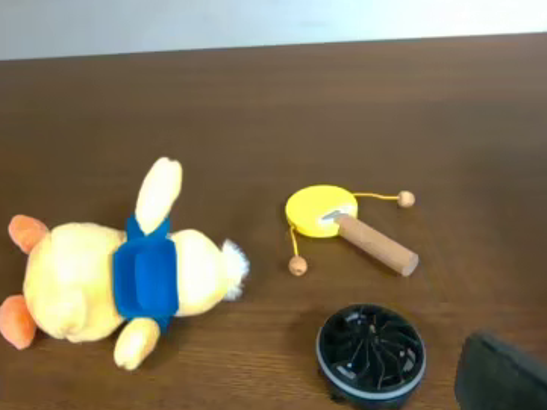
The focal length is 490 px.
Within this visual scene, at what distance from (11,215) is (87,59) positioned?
0.318 m

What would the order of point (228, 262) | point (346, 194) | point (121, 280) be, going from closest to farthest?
point (121, 280) < point (228, 262) < point (346, 194)

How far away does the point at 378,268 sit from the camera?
12.53 inches

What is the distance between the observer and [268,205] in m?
0.374

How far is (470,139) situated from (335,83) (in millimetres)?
156

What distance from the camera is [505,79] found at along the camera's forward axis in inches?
19.63

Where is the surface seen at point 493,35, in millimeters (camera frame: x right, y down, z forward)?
(251, -196, 582)

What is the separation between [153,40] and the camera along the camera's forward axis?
0.620 meters

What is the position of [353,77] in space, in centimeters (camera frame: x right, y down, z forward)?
(8.3, -13.5, 52.5)

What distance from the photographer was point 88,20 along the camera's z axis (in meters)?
0.610

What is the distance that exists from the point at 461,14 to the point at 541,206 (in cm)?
30.9

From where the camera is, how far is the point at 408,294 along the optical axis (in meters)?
0.301

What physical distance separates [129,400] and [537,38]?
55.9 cm

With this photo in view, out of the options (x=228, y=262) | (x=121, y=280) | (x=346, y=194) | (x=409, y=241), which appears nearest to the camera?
(x=121, y=280)

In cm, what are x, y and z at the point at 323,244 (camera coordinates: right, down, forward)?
(3.3, 2.6, 33.8)

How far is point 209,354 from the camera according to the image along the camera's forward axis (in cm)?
27.6

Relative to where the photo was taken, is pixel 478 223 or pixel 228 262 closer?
pixel 228 262

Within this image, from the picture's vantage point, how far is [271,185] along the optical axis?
15.44 inches

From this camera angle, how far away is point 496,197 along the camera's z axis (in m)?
0.364

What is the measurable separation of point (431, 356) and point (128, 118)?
36.6cm

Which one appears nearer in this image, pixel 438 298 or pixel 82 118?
pixel 438 298

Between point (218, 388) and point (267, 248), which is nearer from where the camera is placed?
point (218, 388)

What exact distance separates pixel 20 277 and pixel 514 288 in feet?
1.044
